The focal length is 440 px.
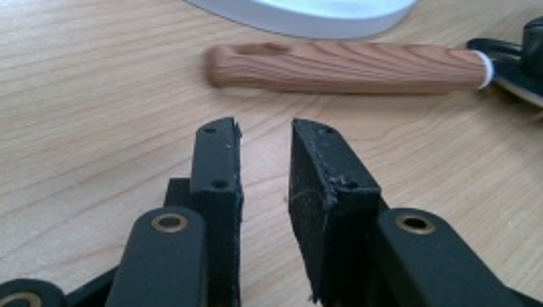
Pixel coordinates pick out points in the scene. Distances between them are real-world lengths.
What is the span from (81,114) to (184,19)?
6.0 cm

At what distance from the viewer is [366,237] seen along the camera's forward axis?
0.068m

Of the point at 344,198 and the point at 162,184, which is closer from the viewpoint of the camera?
the point at 344,198

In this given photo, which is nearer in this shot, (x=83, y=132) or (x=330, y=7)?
(x=83, y=132)

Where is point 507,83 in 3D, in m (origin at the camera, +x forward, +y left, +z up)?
(0.211, -0.106, 0.032)

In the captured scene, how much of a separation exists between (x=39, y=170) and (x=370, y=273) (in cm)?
8.7

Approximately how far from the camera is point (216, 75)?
0.484 ft

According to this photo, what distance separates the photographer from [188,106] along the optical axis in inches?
5.56

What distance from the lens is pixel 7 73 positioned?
0.392ft

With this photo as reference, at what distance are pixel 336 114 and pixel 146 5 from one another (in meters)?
0.082

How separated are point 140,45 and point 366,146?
89 mm

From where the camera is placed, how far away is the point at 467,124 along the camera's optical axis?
20.0cm

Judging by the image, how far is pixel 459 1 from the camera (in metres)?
0.268

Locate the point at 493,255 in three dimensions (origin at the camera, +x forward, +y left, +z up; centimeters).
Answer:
(16.3, -7.7, -3.6)

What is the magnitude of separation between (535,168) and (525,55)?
0.056 m

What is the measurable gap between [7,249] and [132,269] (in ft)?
0.176

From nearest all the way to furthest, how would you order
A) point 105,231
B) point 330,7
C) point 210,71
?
1. point 105,231
2. point 210,71
3. point 330,7

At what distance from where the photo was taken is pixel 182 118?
0.138 m

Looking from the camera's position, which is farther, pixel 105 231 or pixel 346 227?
pixel 105 231

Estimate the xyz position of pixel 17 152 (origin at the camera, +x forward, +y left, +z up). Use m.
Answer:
(0.109, 0.068, 0.000)

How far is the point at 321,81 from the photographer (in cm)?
16.2

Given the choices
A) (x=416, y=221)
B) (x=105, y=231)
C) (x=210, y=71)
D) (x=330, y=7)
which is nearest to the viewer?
(x=416, y=221)

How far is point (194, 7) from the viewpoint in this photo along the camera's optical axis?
168 mm
